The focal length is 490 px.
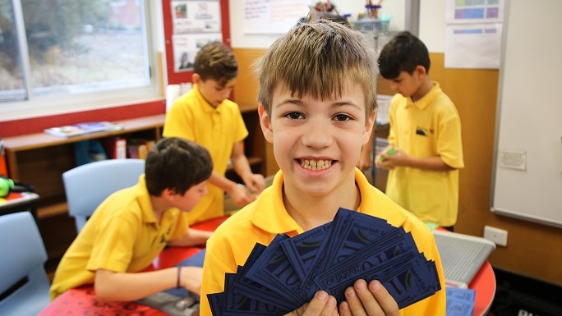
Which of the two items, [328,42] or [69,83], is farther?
[69,83]

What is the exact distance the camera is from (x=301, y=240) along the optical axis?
73 centimetres

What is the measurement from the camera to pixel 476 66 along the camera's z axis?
2.92 m

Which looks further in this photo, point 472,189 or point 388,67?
point 472,189

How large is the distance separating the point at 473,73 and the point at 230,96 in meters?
2.26

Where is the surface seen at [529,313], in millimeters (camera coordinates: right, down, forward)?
(1445, 903, 2824)

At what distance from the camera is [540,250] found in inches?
115

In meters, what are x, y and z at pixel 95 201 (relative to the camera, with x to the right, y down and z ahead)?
(-0.87, 0.21, 2.29)

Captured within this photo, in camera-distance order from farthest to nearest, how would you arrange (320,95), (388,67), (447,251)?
1. (388,67)
2. (447,251)
3. (320,95)

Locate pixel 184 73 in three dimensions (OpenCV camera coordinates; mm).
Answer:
(-815, -715, 4102)

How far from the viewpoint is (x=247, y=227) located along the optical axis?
95 cm

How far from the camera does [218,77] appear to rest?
92.0 inches

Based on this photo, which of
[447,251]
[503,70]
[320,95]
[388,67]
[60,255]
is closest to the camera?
[320,95]

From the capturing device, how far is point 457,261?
1586 millimetres

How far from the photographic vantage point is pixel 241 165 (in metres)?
2.67

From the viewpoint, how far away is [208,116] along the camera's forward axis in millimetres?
2482

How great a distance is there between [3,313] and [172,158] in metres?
0.91

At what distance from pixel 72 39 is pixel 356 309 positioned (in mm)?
3468

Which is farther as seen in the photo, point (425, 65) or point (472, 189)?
point (472, 189)

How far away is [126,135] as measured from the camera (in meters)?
3.64

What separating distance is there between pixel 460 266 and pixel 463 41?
71.6 inches

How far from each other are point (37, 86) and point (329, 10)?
2.13 metres

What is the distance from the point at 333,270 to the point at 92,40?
349cm
